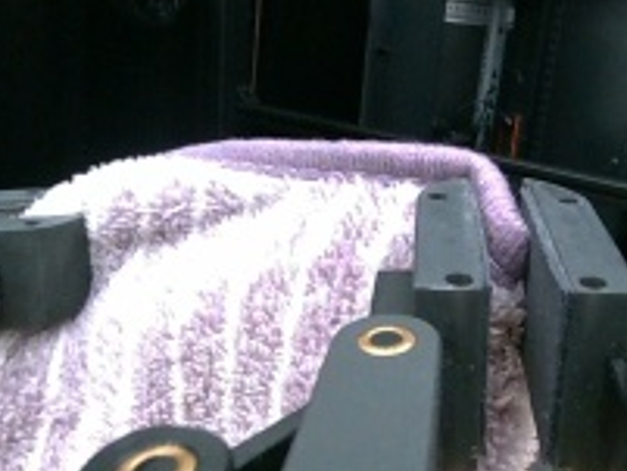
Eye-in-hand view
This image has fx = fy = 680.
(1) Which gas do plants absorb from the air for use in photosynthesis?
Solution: Plants absorb carbon dioxide for use in photosynthesis.
(2) If I drew a straight line from the towel at (216, 310) to pixel (279, 57), how long would it be? (Unit: centimeters) Tell me briefly.
Solution: Straight line: 145.6 cm.
(3) How far off is pixel (120, 294) from pixel (60, 92)? (Unit: centimeters) Tell me briefly.
Solution: Around 132.4 cm.
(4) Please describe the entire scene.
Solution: A purple and white striped cloth with a purple stitched edge is seen close up, with part of it near the jaws of a dark gripper. Dark mechanical parts, some with brass-coloured rings, occupy the foreground. The background is mostly black, with a pale vertical strip and a small spot of orange toward the upper right.
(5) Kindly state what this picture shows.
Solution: The picture shows a close view of a dark robotic gripper at a striped purple and white towel against a dark background.
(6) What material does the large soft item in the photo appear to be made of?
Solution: It appears to be made of a fluffy woven fabric, such as terry cloth.
